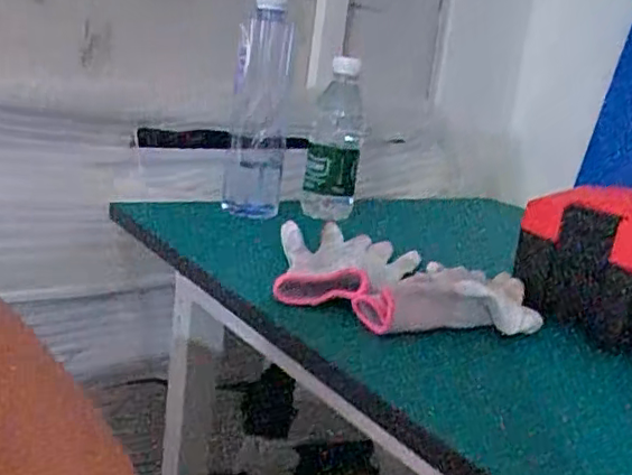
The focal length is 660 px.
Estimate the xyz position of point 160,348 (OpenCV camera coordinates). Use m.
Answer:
(-0.191, 0.137, 0.817)

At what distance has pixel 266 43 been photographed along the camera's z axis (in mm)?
707

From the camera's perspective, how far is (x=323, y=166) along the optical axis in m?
0.744

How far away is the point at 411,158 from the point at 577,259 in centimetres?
52.0

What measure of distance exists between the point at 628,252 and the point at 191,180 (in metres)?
0.473

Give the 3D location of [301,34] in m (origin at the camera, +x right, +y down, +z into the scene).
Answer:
(-0.018, -0.267, 0.873)

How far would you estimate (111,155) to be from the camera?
0.719 metres

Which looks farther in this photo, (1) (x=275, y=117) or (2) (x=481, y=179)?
(2) (x=481, y=179)

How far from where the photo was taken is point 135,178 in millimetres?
726

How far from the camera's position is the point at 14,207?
0.665 meters

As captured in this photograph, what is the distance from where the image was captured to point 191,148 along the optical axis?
0.769 m

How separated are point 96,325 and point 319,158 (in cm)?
32.2

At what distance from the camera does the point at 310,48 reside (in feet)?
3.007

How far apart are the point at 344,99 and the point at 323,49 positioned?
28.5 cm

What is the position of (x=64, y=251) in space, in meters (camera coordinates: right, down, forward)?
(-0.265, 0.015, 0.700)

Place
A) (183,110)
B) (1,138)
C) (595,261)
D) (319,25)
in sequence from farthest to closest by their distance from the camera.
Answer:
(319,25) > (183,110) > (1,138) > (595,261)

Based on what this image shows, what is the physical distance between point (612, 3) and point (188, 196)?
957 millimetres

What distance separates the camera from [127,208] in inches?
27.87

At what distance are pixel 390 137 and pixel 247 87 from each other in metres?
0.276

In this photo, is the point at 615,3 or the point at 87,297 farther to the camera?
the point at 615,3

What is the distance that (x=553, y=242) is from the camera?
496mm

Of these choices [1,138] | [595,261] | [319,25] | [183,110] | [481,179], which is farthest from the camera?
[481,179]
